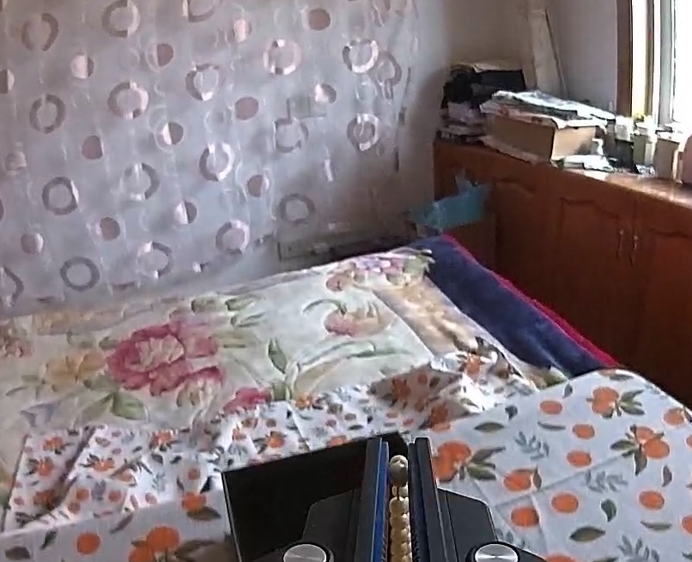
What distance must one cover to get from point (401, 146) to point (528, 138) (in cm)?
63.9

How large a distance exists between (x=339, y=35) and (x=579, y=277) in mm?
1334

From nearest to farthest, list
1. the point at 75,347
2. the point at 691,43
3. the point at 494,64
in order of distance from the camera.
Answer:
the point at 75,347
the point at 691,43
the point at 494,64

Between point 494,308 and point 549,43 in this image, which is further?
point 549,43

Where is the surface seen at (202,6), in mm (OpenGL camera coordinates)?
(-569, 1055, -1783)

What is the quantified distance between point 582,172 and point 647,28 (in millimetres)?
745

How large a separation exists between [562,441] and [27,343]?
48.90 inches

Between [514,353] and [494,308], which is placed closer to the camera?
[514,353]

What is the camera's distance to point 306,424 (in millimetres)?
873

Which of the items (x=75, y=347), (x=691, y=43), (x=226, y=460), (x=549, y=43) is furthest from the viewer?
(x=549, y=43)

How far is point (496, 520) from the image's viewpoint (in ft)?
1.104

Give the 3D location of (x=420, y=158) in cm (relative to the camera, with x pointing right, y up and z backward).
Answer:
(32.6, 55.5, -232.2)

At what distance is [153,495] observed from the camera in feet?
2.237

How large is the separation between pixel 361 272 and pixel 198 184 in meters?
0.917

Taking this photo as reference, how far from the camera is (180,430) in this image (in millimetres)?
876

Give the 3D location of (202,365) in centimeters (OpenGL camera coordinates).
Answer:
(-30.6, -17.5, -107.9)

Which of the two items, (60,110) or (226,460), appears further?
(60,110)

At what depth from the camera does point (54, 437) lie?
85.6cm

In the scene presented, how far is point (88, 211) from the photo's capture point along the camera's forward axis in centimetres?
188.3

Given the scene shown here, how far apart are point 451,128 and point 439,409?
174.1 centimetres

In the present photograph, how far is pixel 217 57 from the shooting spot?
6.158 feet

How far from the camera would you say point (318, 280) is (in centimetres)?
143.6

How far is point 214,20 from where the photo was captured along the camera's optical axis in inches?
71.66
